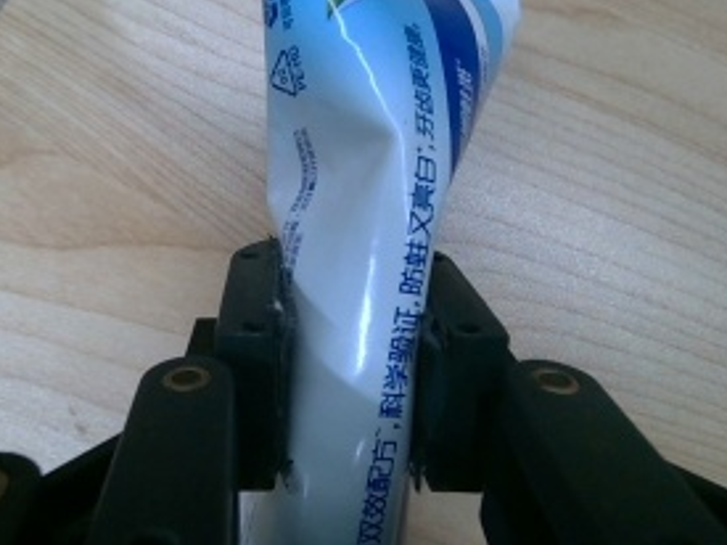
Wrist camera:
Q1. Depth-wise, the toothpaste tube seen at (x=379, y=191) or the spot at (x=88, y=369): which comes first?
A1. toothpaste tube seen at (x=379, y=191)

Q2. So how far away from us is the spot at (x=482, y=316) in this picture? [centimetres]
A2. 8.2

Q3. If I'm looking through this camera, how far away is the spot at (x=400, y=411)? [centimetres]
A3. 8.2

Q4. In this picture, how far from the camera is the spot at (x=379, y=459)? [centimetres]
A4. 8.2

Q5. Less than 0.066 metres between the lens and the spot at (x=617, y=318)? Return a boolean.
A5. False

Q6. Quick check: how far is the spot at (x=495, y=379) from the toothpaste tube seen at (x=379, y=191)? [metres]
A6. 0.029

